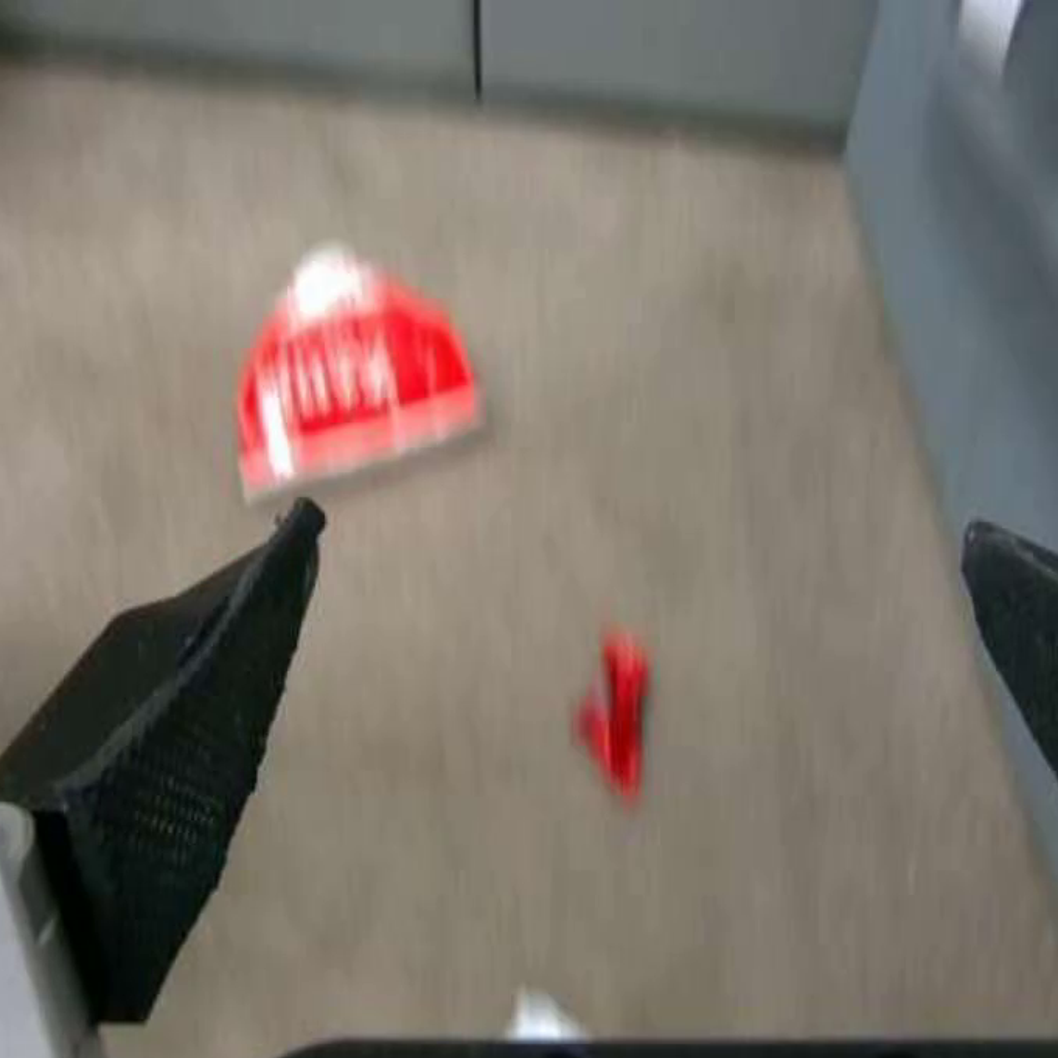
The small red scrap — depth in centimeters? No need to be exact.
40
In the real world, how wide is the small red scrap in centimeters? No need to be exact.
4
